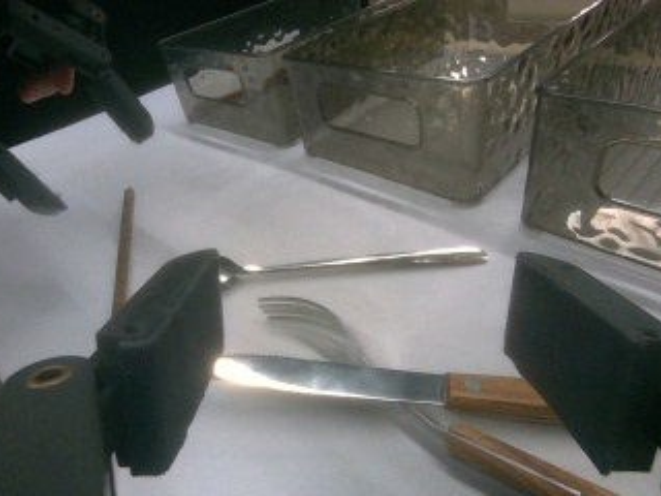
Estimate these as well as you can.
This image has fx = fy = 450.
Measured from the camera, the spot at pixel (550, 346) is 9 cm away.
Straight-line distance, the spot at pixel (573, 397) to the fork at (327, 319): 14 cm.
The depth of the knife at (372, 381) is 17 cm.
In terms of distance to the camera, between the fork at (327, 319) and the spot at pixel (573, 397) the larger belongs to the fork at (327, 319).
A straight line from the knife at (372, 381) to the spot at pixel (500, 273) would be 10 cm long.
